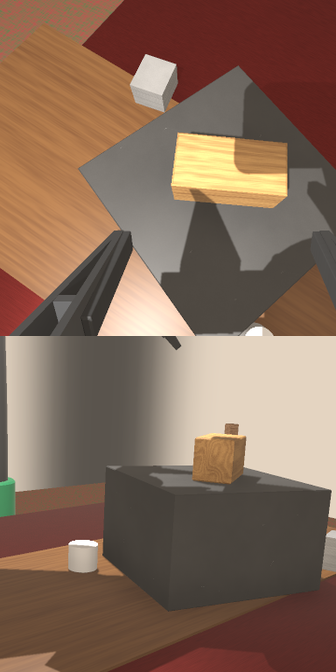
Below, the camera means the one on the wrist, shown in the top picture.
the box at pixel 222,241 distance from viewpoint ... 21.8 cm
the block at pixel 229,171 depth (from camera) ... 19.3 cm
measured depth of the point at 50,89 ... 38.4 cm
